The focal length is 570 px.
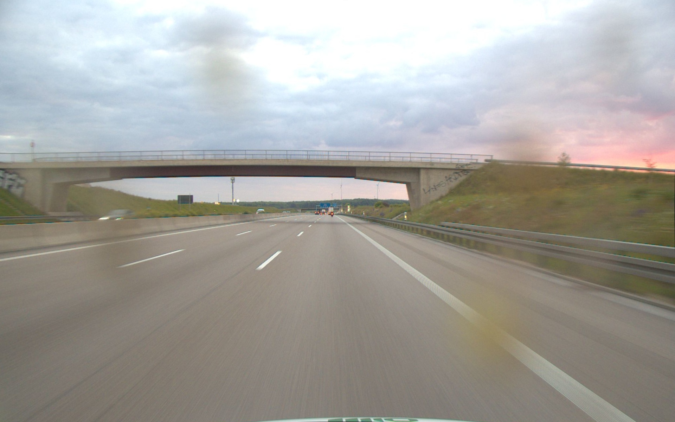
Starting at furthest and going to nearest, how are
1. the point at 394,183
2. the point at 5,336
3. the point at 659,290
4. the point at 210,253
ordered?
the point at 394,183 > the point at 210,253 > the point at 659,290 > the point at 5,336

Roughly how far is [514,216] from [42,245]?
74.0 ft

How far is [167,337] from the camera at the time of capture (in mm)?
6718

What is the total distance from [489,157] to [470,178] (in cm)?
438

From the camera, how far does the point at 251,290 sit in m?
10.6

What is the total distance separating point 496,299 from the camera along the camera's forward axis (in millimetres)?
9802

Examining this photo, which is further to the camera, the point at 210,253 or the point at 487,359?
the point at 210,253

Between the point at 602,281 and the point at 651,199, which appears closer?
the point at 602,281

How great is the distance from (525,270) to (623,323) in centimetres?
719

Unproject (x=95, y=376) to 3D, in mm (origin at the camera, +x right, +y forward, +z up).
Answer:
(-2255, 5169, -1462)

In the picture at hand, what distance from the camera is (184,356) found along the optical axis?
19.2 feet

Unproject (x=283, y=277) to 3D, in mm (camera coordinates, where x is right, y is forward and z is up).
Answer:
(-1326, 12718, -1496)

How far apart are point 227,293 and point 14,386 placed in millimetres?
5378

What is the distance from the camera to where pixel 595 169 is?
66.2 metres

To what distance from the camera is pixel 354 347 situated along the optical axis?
6.37m

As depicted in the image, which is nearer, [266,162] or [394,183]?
[266,162]

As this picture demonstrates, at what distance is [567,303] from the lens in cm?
961

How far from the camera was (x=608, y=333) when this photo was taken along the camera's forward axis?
23.6 ft

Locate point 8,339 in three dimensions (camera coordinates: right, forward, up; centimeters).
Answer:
(-391, 664, -147)

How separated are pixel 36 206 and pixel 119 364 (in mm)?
67519

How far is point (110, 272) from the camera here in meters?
13.1

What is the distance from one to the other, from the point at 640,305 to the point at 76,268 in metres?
12.3

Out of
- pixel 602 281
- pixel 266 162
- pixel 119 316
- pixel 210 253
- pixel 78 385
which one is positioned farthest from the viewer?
pixel 266 162
